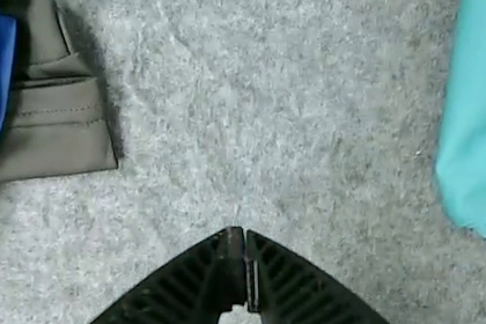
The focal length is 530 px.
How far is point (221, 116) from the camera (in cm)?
24.5
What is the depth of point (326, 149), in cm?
25.0
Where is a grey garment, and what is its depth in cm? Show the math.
Pixel: (56, 131)
Endpoints: (50, 175), (54, 3)
Apparent size = √((54 − 50)² + (175 − 3)²) = 172 px
Physical size ≈ 7.6 cm
Distance = focal length × physical size ÷ apparent size = 530 × 7.6 ÷ 172 = 23.4 cm
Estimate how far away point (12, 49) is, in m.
0.21
